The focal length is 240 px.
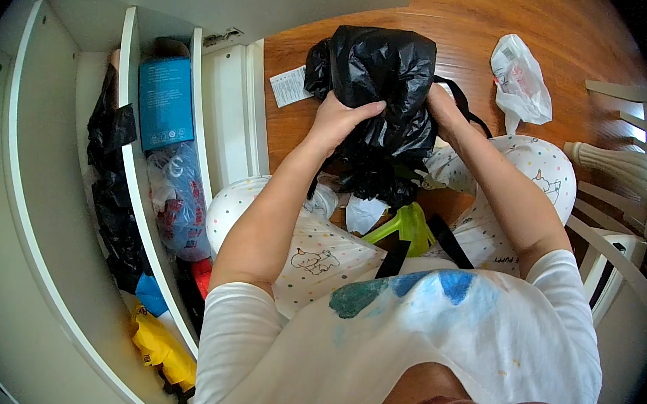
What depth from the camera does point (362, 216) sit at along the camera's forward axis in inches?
28.26

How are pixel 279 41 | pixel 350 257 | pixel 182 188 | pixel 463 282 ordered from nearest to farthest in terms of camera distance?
pixel 463 282 < pixel 350 257 < pixel 182 188 < pixel 279 41

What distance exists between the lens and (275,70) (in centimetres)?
66.4

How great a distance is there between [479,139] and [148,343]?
667 millimetres

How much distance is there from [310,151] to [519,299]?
28.8 centimetres

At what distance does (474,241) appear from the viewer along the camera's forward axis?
0.337 metres

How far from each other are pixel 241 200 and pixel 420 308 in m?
0.278

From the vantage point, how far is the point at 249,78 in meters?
0.607

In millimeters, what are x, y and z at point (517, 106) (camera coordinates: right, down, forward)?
(529, -264, 449)

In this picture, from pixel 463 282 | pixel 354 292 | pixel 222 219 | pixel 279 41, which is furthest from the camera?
pixel 279 41

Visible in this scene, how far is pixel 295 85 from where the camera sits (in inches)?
25.86

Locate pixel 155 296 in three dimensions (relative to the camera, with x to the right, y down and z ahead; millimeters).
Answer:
(-361, 201, 390)

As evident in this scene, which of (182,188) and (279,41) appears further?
(279,41)

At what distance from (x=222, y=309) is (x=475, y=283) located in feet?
0.875

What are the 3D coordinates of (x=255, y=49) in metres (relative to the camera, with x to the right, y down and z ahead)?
(-0.198, -0.465, 0.592)

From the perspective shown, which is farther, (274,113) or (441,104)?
(274,113)

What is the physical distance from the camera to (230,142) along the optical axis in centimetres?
64.9

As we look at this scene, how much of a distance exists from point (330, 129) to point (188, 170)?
0.366m

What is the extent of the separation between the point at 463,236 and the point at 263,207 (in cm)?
33.0

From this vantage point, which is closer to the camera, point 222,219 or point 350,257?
point 222,219

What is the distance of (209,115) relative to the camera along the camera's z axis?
0.651m

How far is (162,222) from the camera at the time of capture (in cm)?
46.6

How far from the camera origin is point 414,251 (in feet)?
1.682
